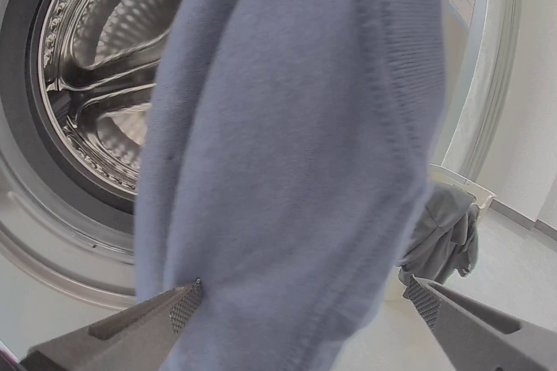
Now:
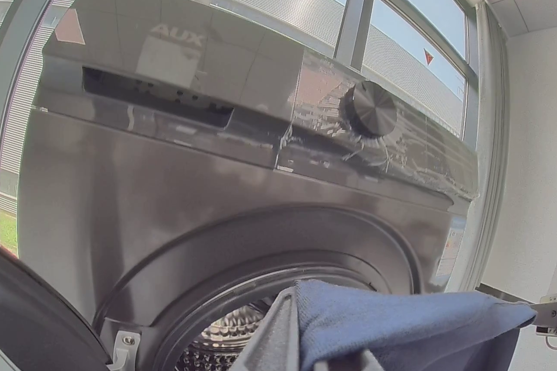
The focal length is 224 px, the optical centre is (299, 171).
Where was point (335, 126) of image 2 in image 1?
out of view
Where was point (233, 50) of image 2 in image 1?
out of view
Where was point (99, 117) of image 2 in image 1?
out of view
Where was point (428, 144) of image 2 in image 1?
out of view
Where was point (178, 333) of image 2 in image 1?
moved
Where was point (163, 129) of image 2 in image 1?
out of view
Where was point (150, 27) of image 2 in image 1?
out of view
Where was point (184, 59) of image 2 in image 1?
out of view
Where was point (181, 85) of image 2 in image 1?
out of view
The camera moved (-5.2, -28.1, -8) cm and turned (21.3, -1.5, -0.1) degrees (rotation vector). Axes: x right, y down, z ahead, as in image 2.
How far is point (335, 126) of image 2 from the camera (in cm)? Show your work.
In image 1: out of view, so can't triangulate
Estimated depth ≈ 19.8 cm
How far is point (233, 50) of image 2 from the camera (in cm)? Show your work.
In image 1: out of view, so can't triangulate
Estimated depth ≈ 16.0 cm
